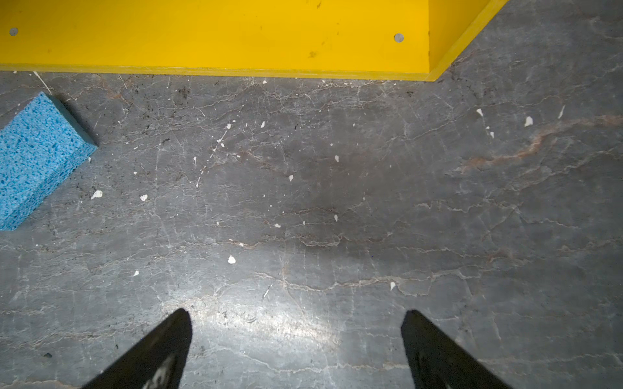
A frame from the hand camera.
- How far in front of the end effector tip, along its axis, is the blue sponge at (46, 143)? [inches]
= 6.2
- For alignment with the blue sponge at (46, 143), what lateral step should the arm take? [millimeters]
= left by 261
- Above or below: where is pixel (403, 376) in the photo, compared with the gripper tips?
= below
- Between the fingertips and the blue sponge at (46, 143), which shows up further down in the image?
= the fingertips
